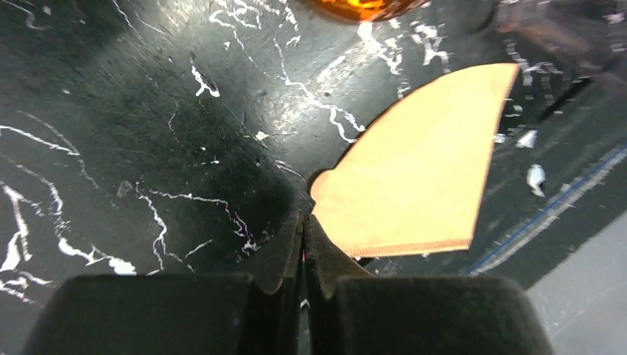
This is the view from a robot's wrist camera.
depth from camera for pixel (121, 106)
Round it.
About 0.14 metres
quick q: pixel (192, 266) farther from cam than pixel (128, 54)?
Yes
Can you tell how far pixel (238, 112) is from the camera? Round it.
About 0.15 metres
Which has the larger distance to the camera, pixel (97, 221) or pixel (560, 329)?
Pixel (560, 329)
